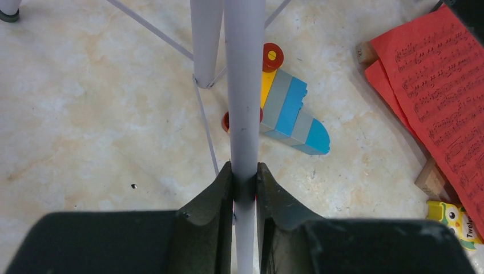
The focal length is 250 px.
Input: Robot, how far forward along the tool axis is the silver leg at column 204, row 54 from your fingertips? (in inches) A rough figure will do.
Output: 4 inches along the approach axis.
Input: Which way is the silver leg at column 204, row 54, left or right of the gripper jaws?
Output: I'd say left.
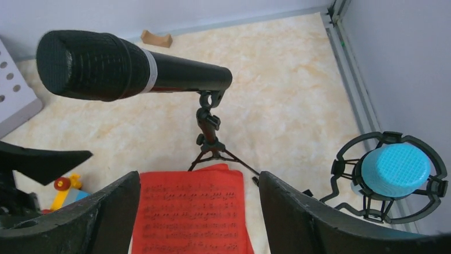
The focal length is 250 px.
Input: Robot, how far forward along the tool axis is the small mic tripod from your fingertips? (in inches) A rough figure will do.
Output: 6 inches along the approach axis.
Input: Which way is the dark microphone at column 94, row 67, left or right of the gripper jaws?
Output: I'd say left.
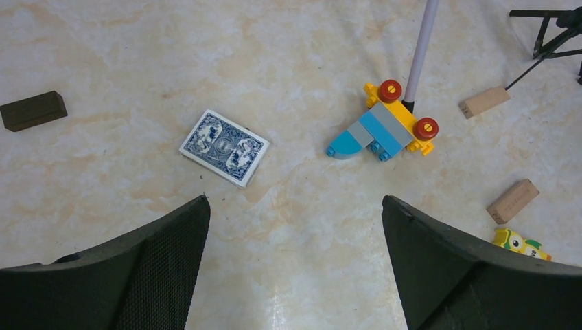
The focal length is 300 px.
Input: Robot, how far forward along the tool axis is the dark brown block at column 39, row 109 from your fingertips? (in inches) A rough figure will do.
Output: 8 inches along the approach axis.
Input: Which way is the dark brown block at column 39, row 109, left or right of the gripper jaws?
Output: I'd say left.
